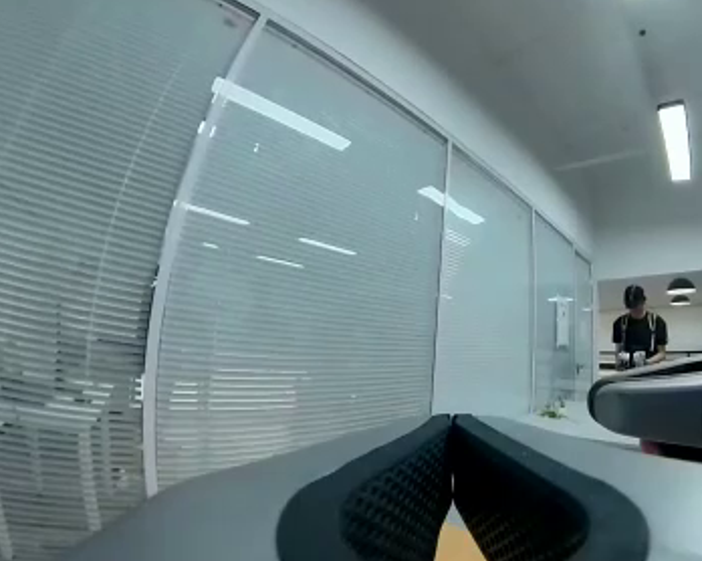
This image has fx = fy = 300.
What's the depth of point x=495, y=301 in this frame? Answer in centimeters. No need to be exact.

183

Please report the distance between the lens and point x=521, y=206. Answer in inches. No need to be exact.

85

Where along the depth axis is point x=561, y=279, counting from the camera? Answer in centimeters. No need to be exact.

261

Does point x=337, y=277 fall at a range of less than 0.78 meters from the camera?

no

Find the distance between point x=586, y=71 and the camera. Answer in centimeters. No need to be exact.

187

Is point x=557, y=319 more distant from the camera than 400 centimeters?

no

